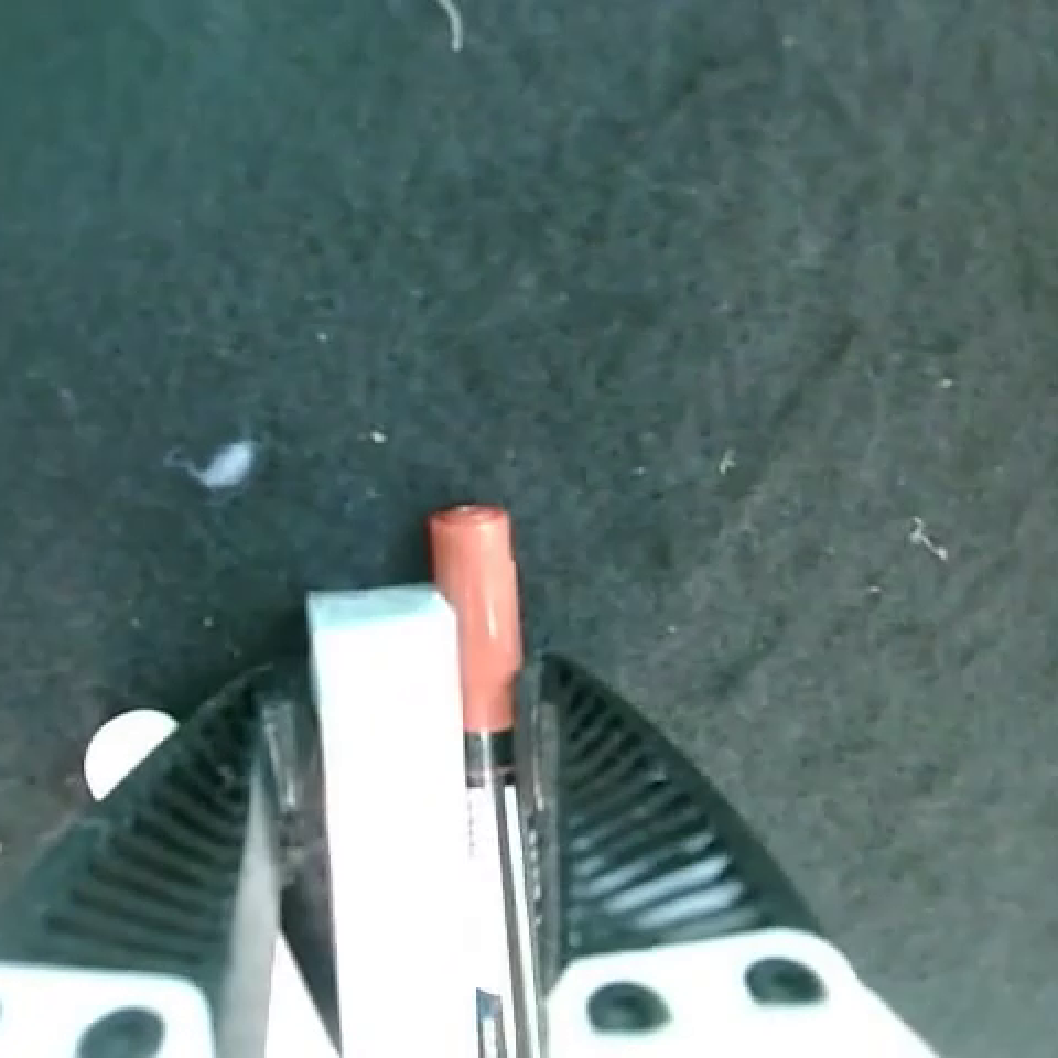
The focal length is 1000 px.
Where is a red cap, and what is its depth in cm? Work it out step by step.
Pixel: (472, 541)
Endpoints: (466, 505), (493, 730)
Size in pixels = √((493 - 466)² + (730 - 505)²) = 227 px
True size ≈ 2.8 cm
Distance from the camera = focal length × true size / size in pixels = 1000 × 2.8 / 227 = 12.3 cm
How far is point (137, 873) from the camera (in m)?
0.091
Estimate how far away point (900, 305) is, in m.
0.135
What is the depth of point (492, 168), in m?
0.123
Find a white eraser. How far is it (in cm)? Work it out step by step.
Pixel: (384, 644)
Endpoints: (326, 829), (465, 818)
Size in pixels = √((465 - 326)² + (829 - 818)²) = 139 px
True size ≈ 1.6 cm
Distance from the camera = focal length × true size / size in pixels = 1000 × 1.6 / 139 = 11.5 cm
